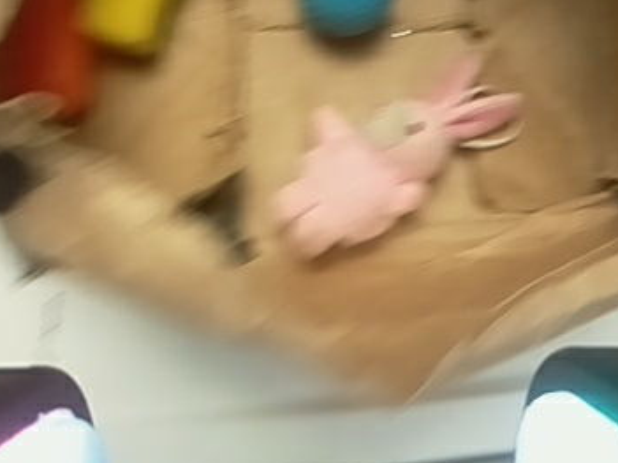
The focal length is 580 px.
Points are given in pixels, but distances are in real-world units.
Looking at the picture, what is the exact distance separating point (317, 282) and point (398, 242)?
38 millimetres

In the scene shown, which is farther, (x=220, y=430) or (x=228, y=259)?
(x=220, y=430)

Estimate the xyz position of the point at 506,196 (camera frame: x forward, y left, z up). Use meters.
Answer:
(0.243, -0.082, 0.015)

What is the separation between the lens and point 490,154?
0.797 ft

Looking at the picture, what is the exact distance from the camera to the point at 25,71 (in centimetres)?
22.1

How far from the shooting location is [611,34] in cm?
24.4

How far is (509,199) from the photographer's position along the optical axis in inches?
9.58

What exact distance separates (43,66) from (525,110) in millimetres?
199

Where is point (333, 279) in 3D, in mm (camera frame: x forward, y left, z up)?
(233, -10, -19)

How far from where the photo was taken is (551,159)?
0.24 meters

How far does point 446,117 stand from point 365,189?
47mm

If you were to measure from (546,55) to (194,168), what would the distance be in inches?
6.31

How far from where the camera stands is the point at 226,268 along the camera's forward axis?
0.404ft

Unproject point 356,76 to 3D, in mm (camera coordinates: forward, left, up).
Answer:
(250, -21, 67)

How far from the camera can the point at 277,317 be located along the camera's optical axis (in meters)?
0.12

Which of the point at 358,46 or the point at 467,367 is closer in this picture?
the point at 467,367

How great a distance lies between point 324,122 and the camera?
23.1 centimetres

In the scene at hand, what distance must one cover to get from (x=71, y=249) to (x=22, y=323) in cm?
13.0

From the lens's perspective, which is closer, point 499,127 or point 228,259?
point 228,259

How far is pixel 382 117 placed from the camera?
0.722 feet

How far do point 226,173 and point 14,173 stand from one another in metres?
0.12
